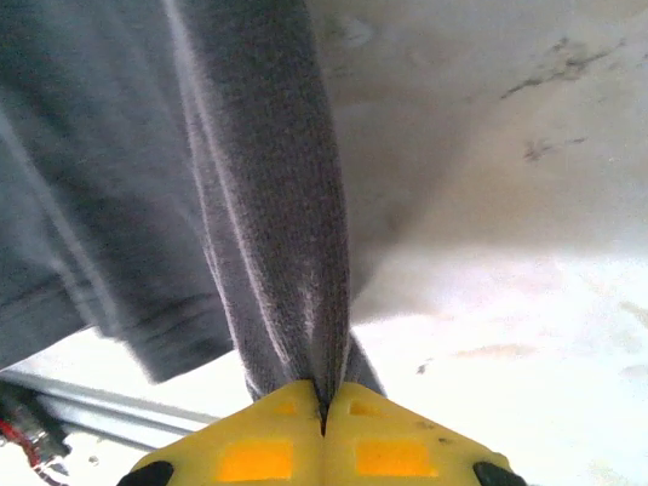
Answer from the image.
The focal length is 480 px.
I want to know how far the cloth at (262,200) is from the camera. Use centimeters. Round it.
10 centimetres
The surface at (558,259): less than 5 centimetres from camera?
no
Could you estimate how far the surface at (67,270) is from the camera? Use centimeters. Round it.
17 centimetres
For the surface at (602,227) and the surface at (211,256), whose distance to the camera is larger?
the surface at (211,256)
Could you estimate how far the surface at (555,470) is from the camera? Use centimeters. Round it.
15 centimetres
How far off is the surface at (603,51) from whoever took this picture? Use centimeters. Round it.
8 centimetres
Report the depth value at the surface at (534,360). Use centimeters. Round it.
12 centimetres
